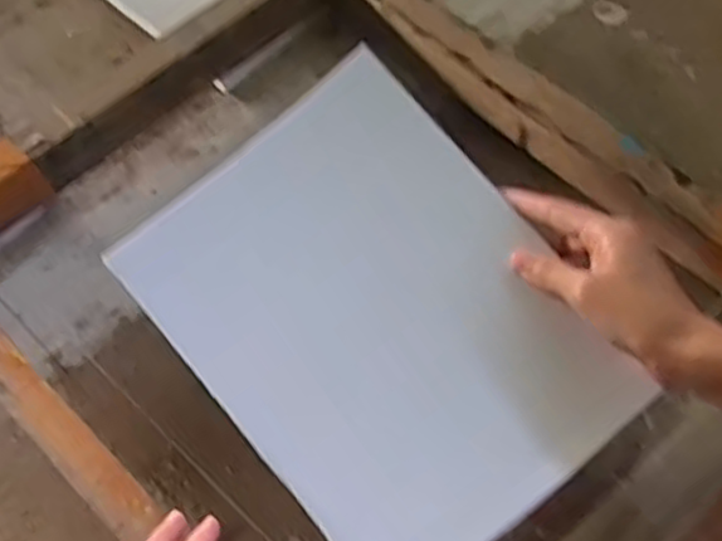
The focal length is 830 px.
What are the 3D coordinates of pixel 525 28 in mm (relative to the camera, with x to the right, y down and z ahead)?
(127, -181, 684)

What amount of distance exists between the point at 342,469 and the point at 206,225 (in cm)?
16.5

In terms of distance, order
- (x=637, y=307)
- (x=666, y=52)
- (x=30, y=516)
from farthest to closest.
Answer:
(x=666, y=52), (x=30, y=516), (x=637, y=307)

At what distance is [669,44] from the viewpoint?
2.155 feet

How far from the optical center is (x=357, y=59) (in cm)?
53.2

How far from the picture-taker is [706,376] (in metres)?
0.412

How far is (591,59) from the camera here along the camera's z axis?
65.6cm

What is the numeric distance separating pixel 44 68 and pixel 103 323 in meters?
0.240

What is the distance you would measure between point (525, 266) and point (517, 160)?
14.8 cm

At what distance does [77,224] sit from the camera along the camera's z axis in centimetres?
60.1

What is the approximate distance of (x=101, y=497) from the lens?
43.9 centimetres

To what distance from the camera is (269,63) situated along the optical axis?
662mm

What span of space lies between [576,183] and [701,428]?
0.182 m

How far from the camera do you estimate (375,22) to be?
25.41 inches

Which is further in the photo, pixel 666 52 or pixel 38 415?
pixel 666 52

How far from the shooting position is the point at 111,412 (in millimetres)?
518

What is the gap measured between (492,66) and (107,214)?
0.286m

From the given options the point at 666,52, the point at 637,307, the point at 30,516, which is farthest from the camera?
the point at 666,52

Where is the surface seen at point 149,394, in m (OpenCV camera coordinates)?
(-0.134, 0.080, 0.522)

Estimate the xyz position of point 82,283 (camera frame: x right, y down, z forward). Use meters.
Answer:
(-0.190, 0.012, 0.573)

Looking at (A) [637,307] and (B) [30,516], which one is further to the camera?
(B) [30,516]

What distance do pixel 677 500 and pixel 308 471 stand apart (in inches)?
8.55
